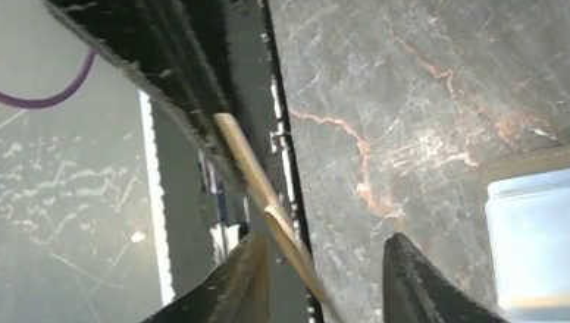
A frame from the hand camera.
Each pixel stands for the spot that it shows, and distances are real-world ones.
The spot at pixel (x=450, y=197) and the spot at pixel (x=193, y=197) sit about 19.3 cm from each other.
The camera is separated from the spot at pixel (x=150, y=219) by 48.1 cm.
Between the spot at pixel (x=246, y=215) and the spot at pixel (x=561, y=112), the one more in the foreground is the spot at pixel (x=561, y=112).
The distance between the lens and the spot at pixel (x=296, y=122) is 41.3 cm.
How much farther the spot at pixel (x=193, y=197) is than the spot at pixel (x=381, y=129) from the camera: 8.3 cm.
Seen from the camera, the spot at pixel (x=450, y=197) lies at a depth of 34.3 cm.
